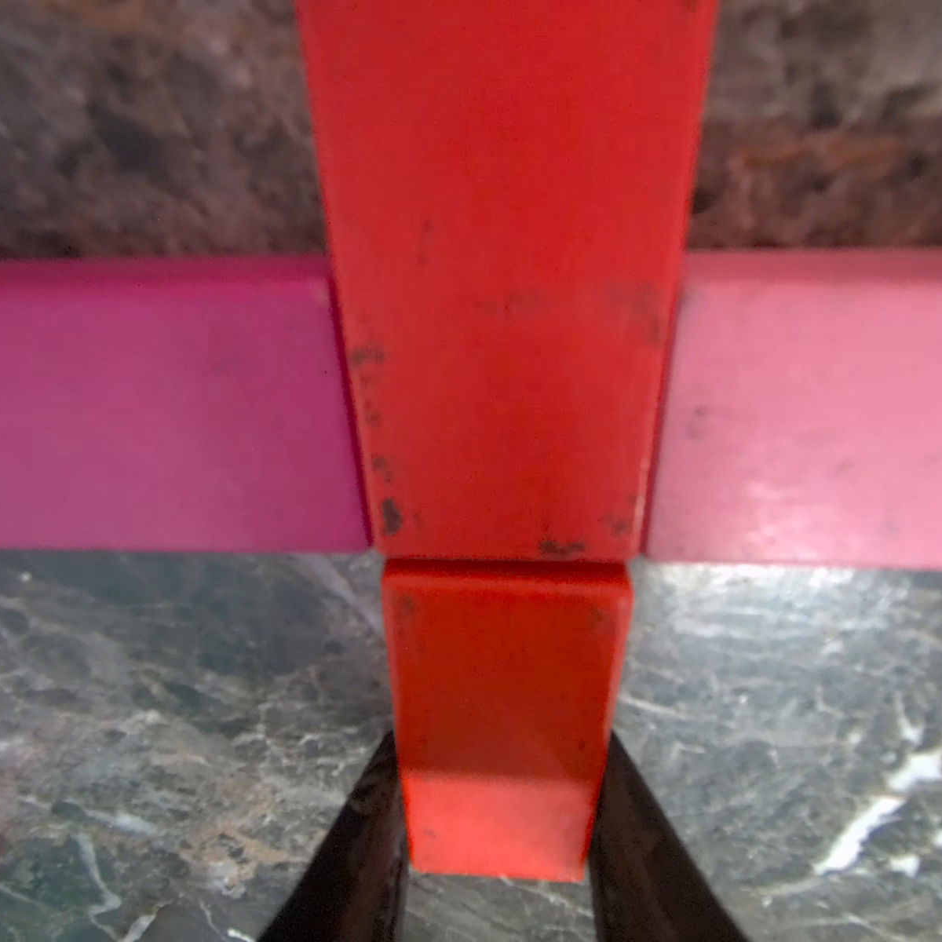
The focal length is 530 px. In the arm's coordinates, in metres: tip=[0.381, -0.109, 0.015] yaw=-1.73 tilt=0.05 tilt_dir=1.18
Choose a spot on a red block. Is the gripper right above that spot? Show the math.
Red block: pixel (506, 636)
Where the gripper would land: (497, 755)
Gap right in the picture ~ 0.002 m
Gap up in the picture ~ 0.042 m
Picture right, in the arm's axes = (cos(yaw), sin(yaw)) = (cos(-1.73), sin(-1.73)) = (-0.159, -0.987)
Picture up, in the arm's axes = (-sin(yaw), cos(yaw)) = (0.987, -0.159)
Move = gap right * picture right + gap up * picture up = 0.002 * (-0.159, -0.987) + 0.042 * (0.987, -0.159) = (0.041, -0.009) m
Target = tip + move = (0.381, -0.109) + (0.041, -0.009) = (0.422, -0.118) m
Length of the move = sqrt(0.041**2 + (-0.009)**2) = 0.042 m
Lined up (within 0.02 m)? 0.042 >= 0.02, so no
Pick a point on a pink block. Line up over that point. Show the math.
Pink block: pixel (925, 410)
Where the gripper would land: (497, 755)
Gap right in the picture ~ 0.041 m
Gap up in the picture ~ 0.069 m
Picture right, in the arm's axes = (cos(yaw), sin(yaw)) = (cos(-1.73), sin(-1.73)) = (-0.159, -0.987)
Picture up, in the arm's axes = (-sin(yaw), cos(yaw)) = (0.987, -0.159)
Move = gap right * picture right + gap up * picture up = 0.041 * (-0.159, -0.987) + 0.069 * (0.987, -0.159) = (0.062, -0.051) m
Target = tip + move = (0.381, -0.109) + (0.062, -0.051) = (0.443, -0.160) m
Length of the move = sqrt(0.062**2 + (-0.051)**2) = 0.080 m
Lined up already (within 0.02 m)? 0.080 >= 0.02, so no
